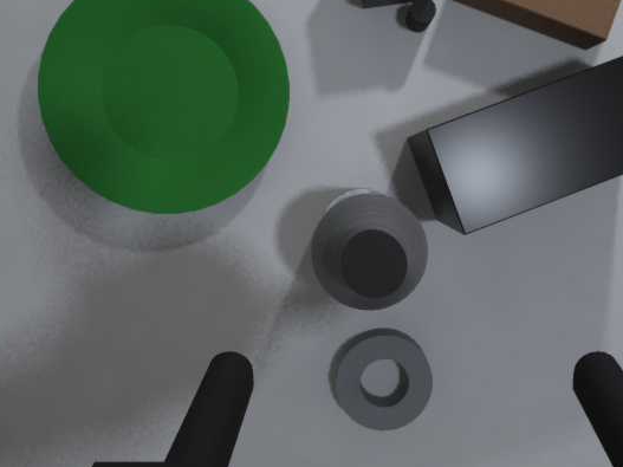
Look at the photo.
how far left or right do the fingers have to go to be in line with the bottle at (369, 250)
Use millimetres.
13 millimetres to the left
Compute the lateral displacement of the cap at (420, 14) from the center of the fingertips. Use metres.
0.017 metres to the right
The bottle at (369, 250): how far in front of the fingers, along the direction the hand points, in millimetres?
Approx. 114 millimetres
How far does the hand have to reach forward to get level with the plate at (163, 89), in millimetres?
Approx. 257 millimetres
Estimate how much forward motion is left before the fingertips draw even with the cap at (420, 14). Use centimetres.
Approx. 25.3 centimetres
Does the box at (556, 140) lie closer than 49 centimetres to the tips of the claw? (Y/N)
Y
